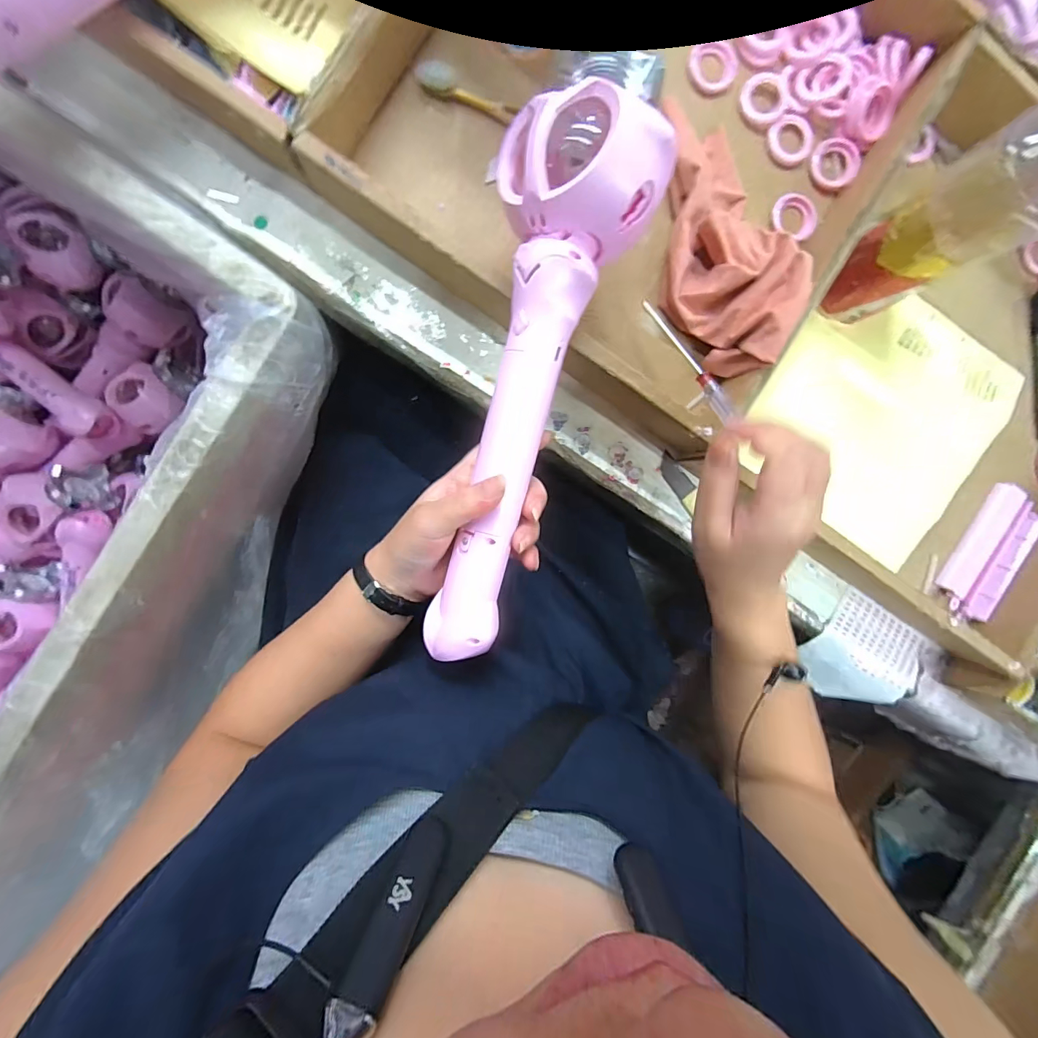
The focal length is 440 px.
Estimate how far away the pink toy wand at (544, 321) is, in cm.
26.7
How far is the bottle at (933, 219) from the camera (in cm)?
28.3
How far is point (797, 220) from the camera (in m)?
0.36
